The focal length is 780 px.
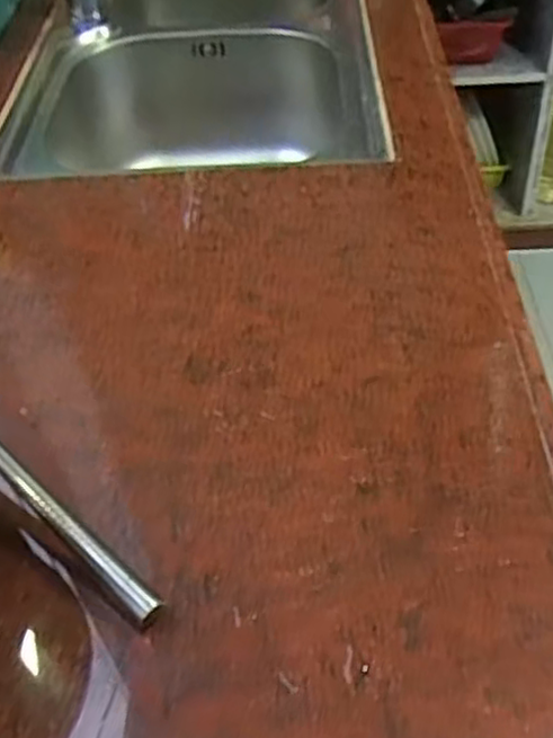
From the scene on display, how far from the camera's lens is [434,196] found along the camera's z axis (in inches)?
28.35

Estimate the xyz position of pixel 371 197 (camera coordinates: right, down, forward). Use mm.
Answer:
(87, -154, 720)

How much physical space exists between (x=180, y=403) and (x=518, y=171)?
6.029 ft

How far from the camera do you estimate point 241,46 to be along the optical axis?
1100 millimetres

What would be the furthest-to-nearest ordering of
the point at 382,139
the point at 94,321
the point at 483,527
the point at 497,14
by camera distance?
the point at 497,14
the point at 382,139
the point at 94,321
the point at 483,527

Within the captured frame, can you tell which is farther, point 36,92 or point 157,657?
point 36,92

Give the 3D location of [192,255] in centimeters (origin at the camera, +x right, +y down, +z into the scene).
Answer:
(-7.2, -9.6, 68.6)

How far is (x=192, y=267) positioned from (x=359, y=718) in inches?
16.04

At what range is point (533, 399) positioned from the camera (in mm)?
529

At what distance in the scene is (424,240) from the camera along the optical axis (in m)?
0.673

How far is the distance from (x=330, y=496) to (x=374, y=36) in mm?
736

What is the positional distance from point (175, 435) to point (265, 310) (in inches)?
5.46

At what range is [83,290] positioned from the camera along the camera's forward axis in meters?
0.652

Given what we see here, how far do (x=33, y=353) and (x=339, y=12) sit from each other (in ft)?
2.362

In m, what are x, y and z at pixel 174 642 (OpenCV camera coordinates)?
(-0.056, 0.150, 0.417)

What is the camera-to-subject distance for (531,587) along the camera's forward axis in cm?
42.3

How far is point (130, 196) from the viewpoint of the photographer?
74.1cm

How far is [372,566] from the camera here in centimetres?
44.3

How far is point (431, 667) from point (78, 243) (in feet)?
1.556

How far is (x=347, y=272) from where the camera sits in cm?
64.8

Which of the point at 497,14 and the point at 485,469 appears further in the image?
the point at 497,14

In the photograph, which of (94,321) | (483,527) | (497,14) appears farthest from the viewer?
(497,14)

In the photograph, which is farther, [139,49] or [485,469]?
[139,49]
